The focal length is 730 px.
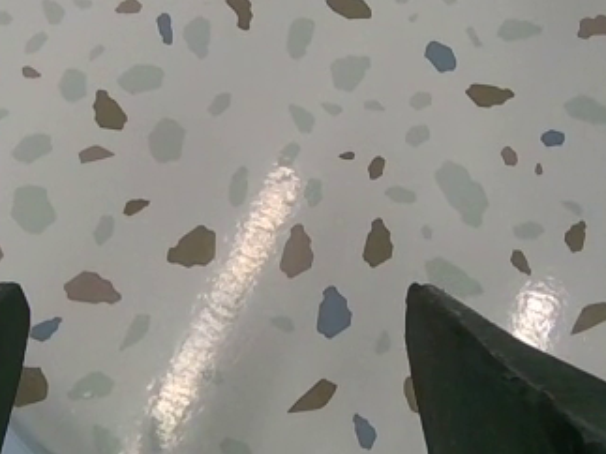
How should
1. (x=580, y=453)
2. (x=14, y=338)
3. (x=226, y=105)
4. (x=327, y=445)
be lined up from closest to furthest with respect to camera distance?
(x=580, y=453) < (x=14, y=338) < (x=327, y=445) < (x=226, y=105)

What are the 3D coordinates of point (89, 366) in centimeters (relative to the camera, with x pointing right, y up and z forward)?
(-7.6, -4.9, 25.7)

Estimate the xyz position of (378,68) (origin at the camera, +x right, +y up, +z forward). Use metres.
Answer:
(0.031, 0.067, 0.307)

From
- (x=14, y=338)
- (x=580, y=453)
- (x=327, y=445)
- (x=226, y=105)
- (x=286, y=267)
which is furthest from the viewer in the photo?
(x=226, y=105)

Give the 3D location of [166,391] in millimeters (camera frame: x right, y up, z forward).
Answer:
(-48, -57, 256)

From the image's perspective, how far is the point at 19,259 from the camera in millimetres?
268

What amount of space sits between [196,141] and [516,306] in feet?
0.450

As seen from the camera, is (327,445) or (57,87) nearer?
(327,445)

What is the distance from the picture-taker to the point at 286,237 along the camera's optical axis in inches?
10.97

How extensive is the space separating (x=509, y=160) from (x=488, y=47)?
0.175 feet

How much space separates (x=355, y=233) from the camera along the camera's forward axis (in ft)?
0.923

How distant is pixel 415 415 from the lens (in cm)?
26.0

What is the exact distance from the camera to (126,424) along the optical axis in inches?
9.89

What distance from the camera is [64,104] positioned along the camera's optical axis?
0.955ft

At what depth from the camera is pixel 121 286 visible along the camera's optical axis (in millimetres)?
268

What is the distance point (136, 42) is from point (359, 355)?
0.520 feet

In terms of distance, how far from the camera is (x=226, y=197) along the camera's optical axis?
0.283 m

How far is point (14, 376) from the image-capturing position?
0.140m

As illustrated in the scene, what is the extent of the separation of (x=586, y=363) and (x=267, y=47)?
0.174m

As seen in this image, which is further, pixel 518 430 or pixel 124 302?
pixel 124 302

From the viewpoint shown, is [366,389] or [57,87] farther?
[57,87]

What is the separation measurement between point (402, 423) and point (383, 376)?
1.7 cm

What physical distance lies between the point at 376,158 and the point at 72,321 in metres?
0.132
